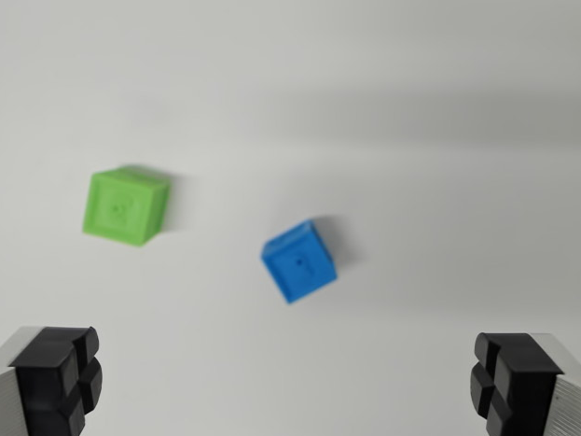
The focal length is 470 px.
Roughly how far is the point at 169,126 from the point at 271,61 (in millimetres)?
117

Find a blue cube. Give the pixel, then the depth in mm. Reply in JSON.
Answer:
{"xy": [299, 260], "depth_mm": 428}

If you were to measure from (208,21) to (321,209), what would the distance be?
20.6cm

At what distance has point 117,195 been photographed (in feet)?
1.40

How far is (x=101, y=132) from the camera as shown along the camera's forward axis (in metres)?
0.46

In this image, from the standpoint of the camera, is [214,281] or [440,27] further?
[214,281]

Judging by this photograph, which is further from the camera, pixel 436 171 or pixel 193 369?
pixel 193 369

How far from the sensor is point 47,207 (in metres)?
0.48

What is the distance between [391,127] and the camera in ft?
1.48

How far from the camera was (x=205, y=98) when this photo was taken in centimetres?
45.4

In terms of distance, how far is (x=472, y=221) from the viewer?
0.46m

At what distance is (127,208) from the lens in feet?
1.40

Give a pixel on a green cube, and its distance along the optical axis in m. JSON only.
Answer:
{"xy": [124, 206], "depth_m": 0.427}

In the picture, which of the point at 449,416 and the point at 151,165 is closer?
the point at 151,165

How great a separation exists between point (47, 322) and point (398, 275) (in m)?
0.37

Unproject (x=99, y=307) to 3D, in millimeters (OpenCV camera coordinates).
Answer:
(-199, 93, 497)

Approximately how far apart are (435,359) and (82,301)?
1.216 feet

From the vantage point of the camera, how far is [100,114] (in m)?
0.46

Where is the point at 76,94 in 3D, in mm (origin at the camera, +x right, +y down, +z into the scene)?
(-205, -118, 458)
